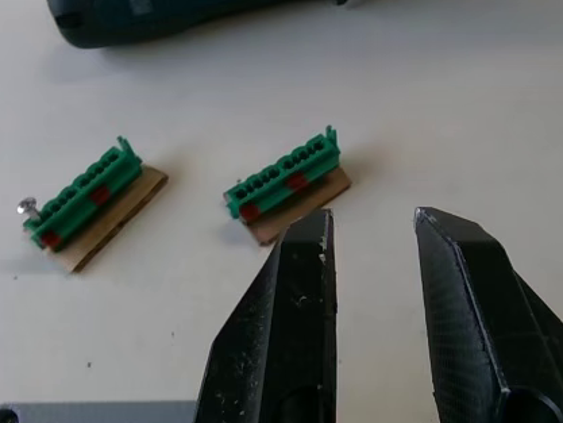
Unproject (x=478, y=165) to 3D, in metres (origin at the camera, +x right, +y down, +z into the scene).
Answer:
(0.079, -0.018, 0.208)

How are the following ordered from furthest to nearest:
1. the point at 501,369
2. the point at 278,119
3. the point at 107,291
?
the point at 278,119, the point at 107,291, the point at 501,369

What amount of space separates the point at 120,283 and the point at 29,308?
3.3cm

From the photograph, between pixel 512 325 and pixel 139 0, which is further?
pixel 139 0

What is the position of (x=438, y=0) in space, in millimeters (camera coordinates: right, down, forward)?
(81, -109, 264)

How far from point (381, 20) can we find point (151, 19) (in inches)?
4.40

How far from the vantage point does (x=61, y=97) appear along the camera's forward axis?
256mm

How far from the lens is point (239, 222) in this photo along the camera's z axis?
8.17 inches

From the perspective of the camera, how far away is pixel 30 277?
0.205 m

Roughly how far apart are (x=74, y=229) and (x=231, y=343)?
151mm

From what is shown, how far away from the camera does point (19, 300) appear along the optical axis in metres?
0.200

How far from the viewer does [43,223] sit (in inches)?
7.72

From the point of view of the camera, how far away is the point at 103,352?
7.30 inches

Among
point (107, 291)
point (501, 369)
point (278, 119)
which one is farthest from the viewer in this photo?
point (278, 119)

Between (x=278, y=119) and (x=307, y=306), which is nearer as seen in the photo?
(x=307, y=306)

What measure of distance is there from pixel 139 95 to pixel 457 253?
20.8 cm

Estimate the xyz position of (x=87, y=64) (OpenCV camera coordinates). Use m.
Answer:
(-0.096, -0.073, 0.268)

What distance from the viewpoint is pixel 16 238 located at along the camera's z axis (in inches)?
8.46

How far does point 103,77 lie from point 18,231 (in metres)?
0.087

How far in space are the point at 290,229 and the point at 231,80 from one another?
0.180 m

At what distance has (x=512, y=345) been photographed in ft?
0.203

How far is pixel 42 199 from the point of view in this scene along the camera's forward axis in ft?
0.735

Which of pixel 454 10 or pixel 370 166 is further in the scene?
pixel 454 10
